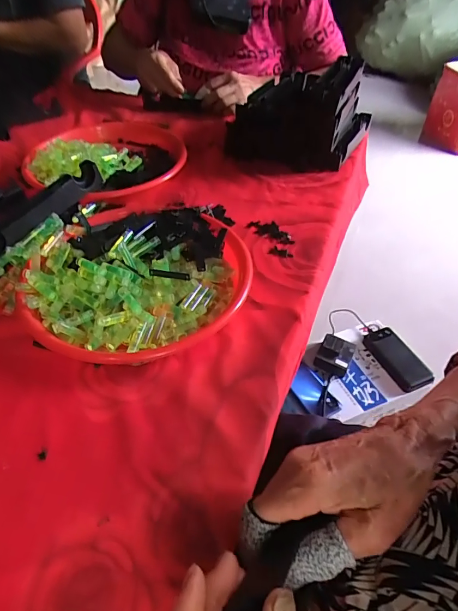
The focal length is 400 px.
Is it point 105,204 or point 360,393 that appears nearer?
point 105,204

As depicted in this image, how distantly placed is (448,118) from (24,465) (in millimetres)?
2604

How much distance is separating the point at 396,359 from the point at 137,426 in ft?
2.286

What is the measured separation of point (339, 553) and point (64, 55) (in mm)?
1136

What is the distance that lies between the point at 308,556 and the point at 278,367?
0.621ft

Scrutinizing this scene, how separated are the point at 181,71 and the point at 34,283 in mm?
656

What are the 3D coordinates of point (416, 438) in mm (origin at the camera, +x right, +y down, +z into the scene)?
(122, 87, 260)

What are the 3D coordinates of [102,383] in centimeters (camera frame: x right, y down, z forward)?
(-12.0, 7.4, 37.9)

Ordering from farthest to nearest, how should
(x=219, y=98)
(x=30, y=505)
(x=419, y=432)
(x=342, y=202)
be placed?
1. (x=219, y=98)
2. (x=342, y=202)
3. (x=30, y=505)
4. (x=419, y=432)

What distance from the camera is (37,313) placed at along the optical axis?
1.344 ft

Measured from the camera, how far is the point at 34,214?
50.8cm

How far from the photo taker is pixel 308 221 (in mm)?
562

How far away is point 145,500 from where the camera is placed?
30.7 centimetres

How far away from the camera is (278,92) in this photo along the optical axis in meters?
0.689

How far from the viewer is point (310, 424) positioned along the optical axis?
0.455 m

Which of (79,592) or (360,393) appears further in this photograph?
(360,393)

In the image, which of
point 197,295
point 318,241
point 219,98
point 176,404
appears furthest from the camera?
point 219,98

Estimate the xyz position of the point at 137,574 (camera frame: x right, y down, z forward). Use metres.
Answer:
(-0.063, 0.186, 0.275)

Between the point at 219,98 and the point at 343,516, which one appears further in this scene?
the point at 219,98

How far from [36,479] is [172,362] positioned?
0.147 meters

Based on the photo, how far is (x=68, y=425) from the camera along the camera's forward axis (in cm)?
35.1

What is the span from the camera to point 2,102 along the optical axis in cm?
79.8

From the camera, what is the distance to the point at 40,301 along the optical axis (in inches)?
16.26
